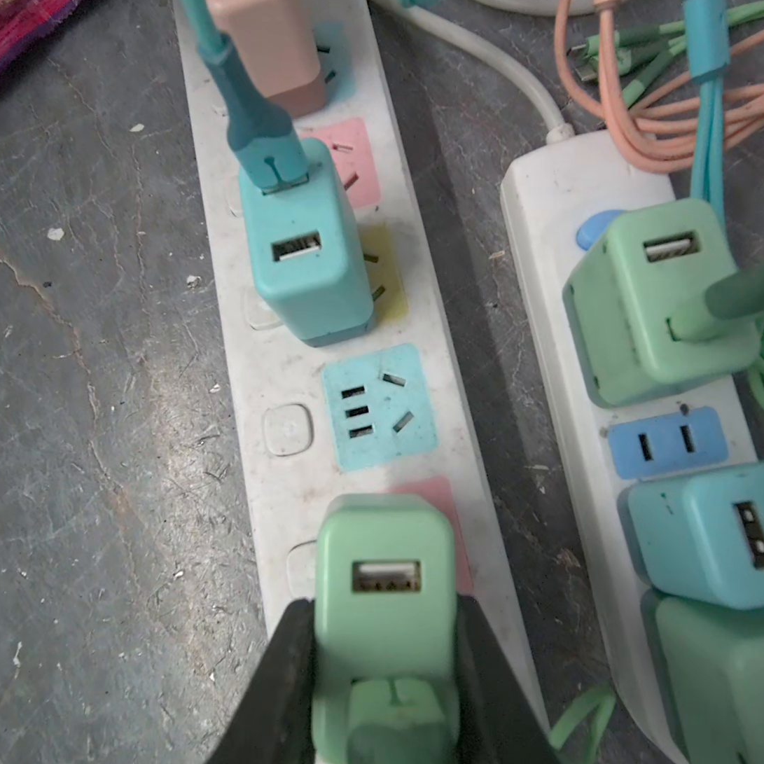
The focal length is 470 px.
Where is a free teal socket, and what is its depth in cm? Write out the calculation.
Location: (378, 406)
Edge pixels: (365, 355), (392, 459)
Size in pixels = sqrt((392 - 365)^2 + (459 - 355)^2) = 107 px
Physical size ≈ 3.4 cm
Distance = focal length * physical size / size in pixels = 470 * 3.4 / 107 = 14.9 cm
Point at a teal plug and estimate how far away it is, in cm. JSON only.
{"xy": [305, 253], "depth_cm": 11.8}
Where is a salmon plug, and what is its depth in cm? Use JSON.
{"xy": [263, 28], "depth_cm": 14.6}
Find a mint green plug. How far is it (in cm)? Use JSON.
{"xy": [382, 545], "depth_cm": 8.5}
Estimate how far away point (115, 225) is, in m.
0.214
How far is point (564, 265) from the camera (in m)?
0.160
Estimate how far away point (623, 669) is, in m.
0.148
